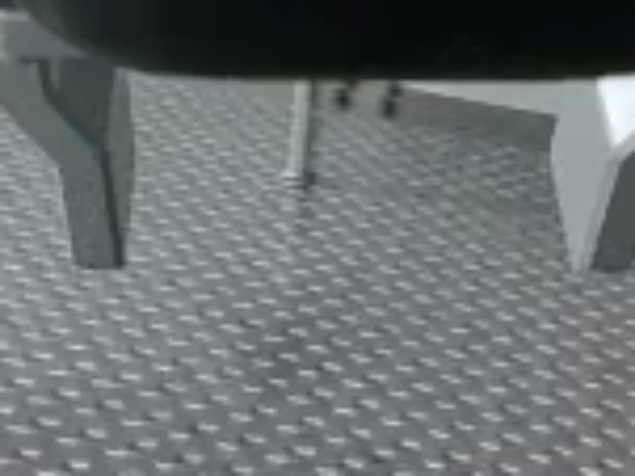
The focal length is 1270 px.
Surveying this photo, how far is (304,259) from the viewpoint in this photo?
25.30 inches

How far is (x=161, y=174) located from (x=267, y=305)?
0.440ft

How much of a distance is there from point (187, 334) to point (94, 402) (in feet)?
0.210

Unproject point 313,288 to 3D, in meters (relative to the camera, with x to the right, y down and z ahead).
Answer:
(-0.002, 0.024, 0.620)

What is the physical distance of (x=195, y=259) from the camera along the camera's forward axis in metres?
0.630

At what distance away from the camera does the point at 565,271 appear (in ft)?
2.171

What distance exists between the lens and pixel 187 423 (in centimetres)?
52.0

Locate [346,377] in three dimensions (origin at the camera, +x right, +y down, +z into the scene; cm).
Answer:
(1.3, 6.1, 56.2)

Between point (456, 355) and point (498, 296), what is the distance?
0.061 meters

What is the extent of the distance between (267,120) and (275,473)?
32.1 cm

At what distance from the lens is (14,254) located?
616mm

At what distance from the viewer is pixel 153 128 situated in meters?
0.753

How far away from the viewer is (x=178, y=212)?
2.198 feet

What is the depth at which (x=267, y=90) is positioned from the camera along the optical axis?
0.820 metres

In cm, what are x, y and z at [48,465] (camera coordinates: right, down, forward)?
(-10.3, 8.7, 48.9)

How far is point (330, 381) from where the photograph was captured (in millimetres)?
557

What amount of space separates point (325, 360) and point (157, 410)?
0.277 ft
